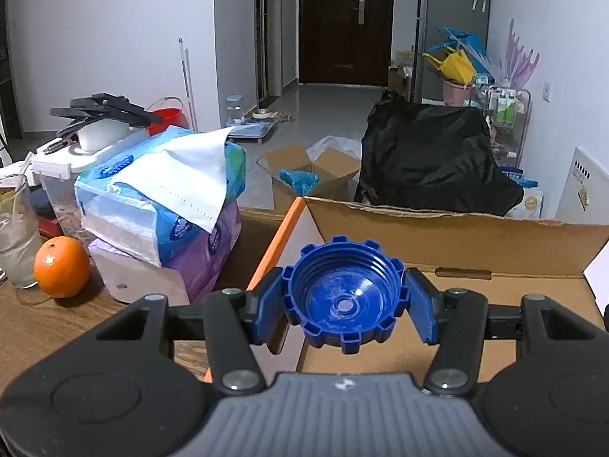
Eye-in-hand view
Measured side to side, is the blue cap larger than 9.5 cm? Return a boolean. False
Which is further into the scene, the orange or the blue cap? The orange.
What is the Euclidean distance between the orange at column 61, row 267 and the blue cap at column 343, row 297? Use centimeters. Approx. 28.1 cm.
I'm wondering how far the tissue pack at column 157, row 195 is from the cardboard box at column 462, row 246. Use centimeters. Approx. 26.4 cm.
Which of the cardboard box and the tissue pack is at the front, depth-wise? The tissue pack.
